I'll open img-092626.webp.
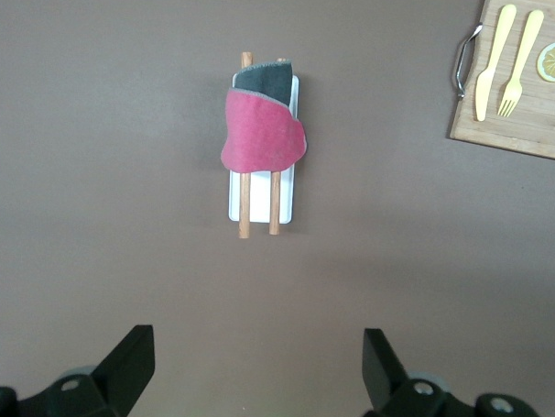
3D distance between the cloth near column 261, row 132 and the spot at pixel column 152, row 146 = 9.1 inches
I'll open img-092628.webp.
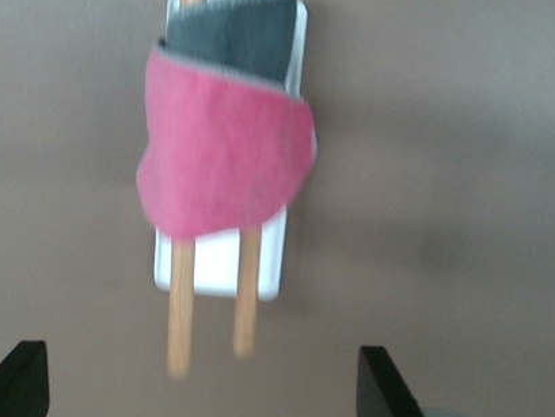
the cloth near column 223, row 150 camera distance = 11.5 inches
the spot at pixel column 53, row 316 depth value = 18.1 inches
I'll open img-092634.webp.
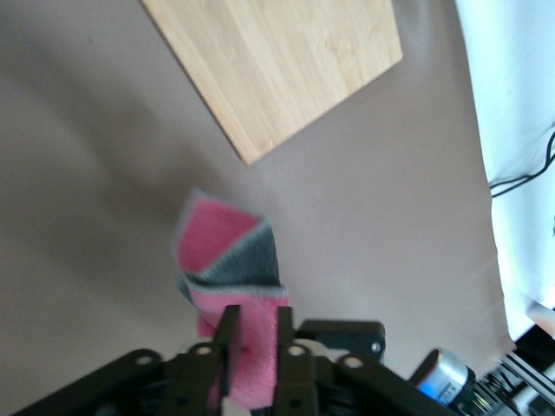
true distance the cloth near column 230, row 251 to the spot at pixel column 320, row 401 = 3.1 inches
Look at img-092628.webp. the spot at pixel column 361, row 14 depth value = 15.7 inches
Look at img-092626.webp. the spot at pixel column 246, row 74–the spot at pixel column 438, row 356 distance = 22.9 inches
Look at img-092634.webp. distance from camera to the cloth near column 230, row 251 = 6.4 inches
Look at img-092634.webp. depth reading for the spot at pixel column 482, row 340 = 36.2 inches
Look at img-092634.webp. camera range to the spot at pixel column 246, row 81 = 13.8 inches
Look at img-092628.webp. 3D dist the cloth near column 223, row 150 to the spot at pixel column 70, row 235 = 8.5 inches
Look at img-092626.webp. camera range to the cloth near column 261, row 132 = 18.1 inches
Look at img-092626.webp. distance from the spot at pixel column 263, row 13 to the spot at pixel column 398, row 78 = 9.3 inches
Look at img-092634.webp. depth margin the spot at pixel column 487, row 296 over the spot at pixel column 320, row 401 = 28.0 inches
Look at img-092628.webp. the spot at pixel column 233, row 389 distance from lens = 19.1 inches
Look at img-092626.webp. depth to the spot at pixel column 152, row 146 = 23.4 inches
